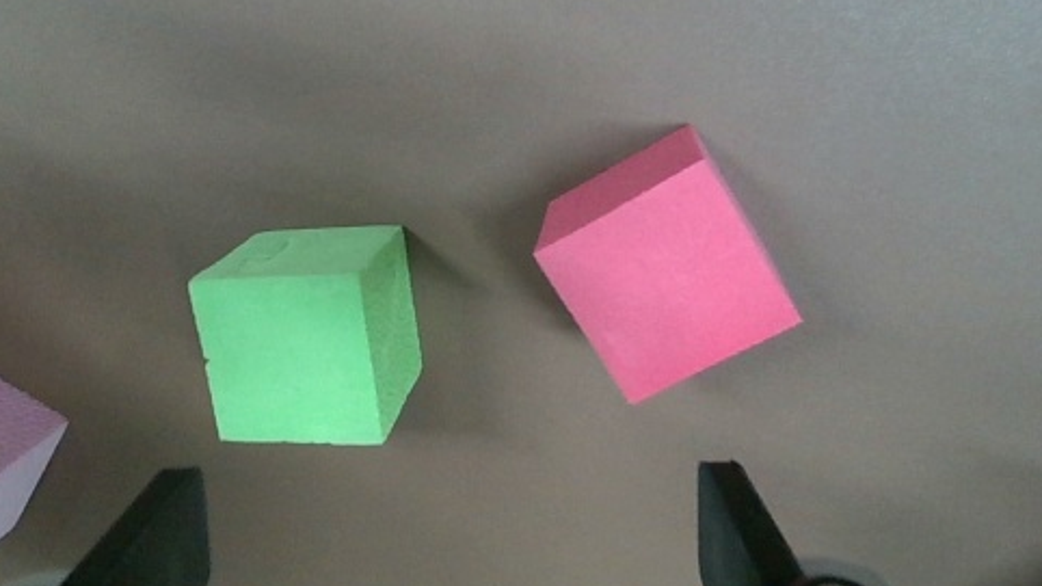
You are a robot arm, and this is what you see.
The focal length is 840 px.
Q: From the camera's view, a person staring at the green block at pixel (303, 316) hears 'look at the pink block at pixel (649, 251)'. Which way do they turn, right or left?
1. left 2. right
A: 2
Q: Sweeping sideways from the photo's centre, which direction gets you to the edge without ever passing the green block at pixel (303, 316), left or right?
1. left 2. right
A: 2
